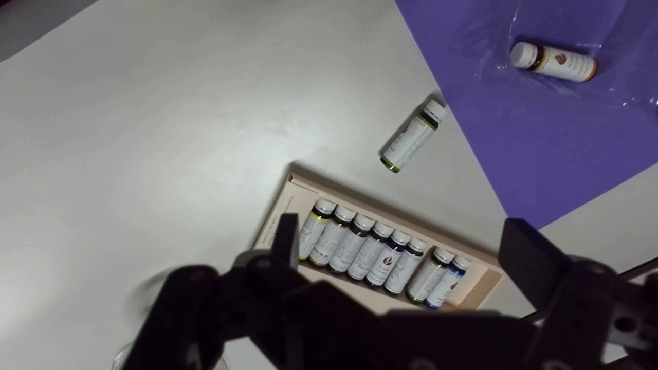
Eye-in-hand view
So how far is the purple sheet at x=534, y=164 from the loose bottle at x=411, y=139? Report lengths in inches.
6.2 in
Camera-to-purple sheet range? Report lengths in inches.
16.6 in
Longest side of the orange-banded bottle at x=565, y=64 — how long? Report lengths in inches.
3.3 in
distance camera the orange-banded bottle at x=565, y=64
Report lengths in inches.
13.8 in
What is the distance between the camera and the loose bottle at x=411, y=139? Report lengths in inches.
14.7 in
